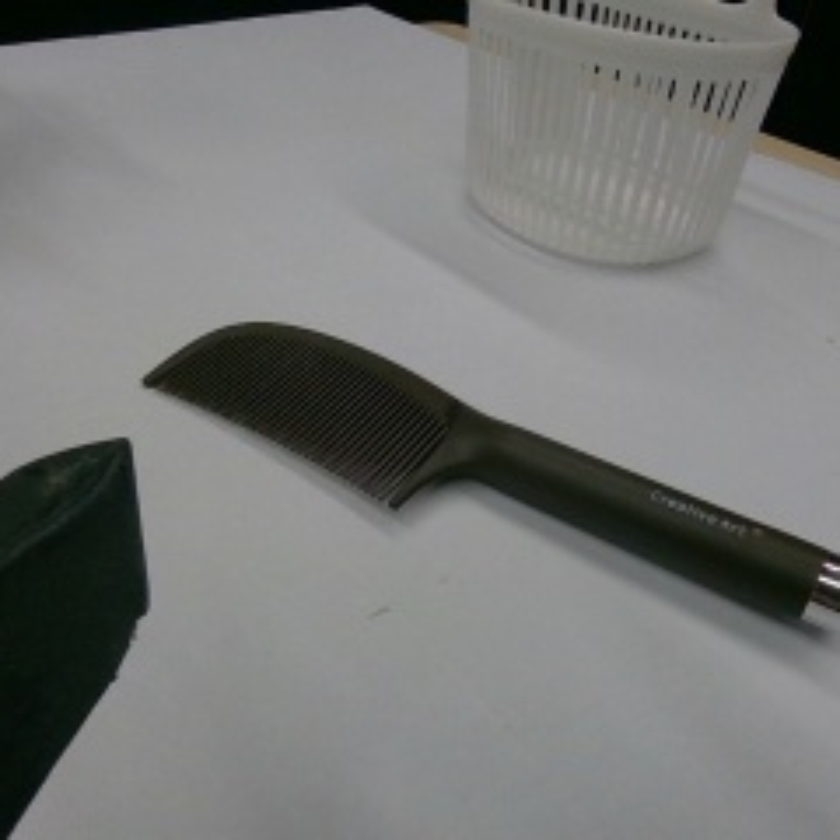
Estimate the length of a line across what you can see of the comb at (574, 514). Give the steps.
Real span: about 20.5 cm
Edge pixels: (189, 347), (802, 613)
Span in pixels = sqrt((802 - 189)^2 + (613 - 347)^2) = 668 px
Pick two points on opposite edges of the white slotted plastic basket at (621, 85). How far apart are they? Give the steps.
Real span: about 11.9 cm
Edge pixels: (470, 133), (754, 133)
Span in pixels = 754 - 470 = 284 px
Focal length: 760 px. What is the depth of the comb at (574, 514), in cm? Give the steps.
Depth = focal length * real span / span in pixels = 760 * 20.5 / 668 = 23.3 cm
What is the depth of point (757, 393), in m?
0.27
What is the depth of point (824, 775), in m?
0.16
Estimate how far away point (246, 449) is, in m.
0.23
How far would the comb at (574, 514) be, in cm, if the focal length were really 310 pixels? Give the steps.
Depth = focal length * real span / span in pixels = 310 * 20.5 / 668 = 9.5 cm
